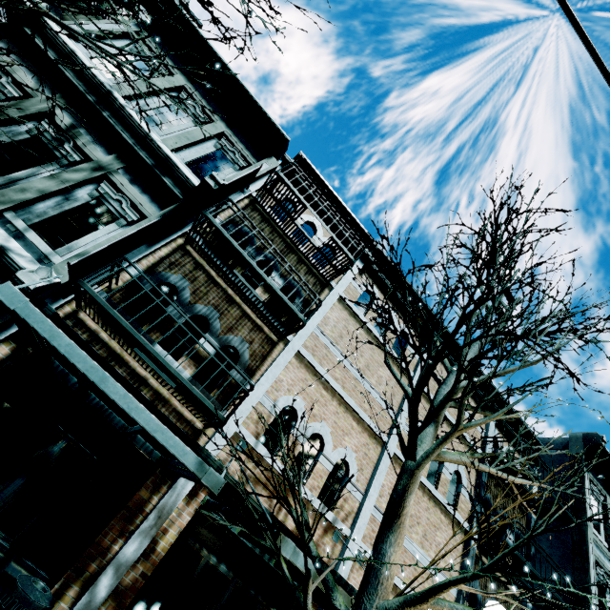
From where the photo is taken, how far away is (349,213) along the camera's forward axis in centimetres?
1077

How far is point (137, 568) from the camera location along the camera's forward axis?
16.3ft

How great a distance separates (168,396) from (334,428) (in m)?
4.15

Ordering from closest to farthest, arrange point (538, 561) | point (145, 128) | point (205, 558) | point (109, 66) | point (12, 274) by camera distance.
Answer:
point (12, 274), point (205, 558), point (145, 128), point (109, 66), point (538, 561)

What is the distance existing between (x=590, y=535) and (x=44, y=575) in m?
16.1

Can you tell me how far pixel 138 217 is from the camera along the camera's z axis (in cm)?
668

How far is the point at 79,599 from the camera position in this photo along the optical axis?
4426 millimetres

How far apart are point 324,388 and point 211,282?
4.00 meters

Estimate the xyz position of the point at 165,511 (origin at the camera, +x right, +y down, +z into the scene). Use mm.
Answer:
(-2412, 3565, 5270)

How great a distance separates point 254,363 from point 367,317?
4.33 meters

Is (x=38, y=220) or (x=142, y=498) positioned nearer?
(x=142, y=498)

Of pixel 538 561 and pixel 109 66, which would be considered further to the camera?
pixel 538 561

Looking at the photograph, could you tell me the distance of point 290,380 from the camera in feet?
25.1

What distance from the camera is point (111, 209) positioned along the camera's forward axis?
6.52 metres

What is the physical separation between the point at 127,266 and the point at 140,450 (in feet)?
11.8

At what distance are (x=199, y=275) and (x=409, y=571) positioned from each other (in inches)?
355

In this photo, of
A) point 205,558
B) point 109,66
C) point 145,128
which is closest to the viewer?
point 205,558

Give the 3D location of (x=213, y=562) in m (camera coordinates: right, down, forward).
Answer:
(-1.70, 4.76, 5.63)

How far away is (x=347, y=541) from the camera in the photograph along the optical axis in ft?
22.8

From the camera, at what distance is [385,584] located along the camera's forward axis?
297cm

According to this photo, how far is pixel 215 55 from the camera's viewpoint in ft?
29.5

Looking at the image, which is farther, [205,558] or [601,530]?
[601,530]

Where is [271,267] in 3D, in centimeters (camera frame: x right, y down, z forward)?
(-95, -106, 859)
